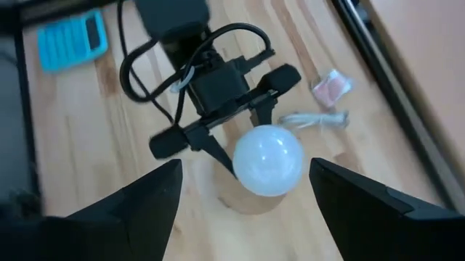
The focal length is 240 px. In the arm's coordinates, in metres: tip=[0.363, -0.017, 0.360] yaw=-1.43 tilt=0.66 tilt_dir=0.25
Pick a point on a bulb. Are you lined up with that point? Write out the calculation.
Bulb: at (268, 159)
Going straight down, the gripper lands at: (252, 195)
Error right in the picture ~ 0.012 m
Error up in the picture ~ 0.018 m
Picture right, in the arm's axes = (cos(yaw), sin(yaw)) = (cos(-1.43), sin(-1.43)) = (0.140, -0.990)
Picture up, in the arm's axes = (-sin(yaw), cos(yaw)) = (0.990, 0.140)
Move = error right * picture right + error up * picture up = 0.012 * (0.140, -0.990) + 0.018 * (0.990, 0.140) = (0.019, -0.009) m
New position = tip + move = (0.363, -0.017) + (0.019, -0.009) = (0.382, -0.026) m
Distance to move = sqrt(0.019**2 + (-0.009)**2) = 0.021 m
Lined up (within 0.02 m)? 0.021 >= 0.02, so no
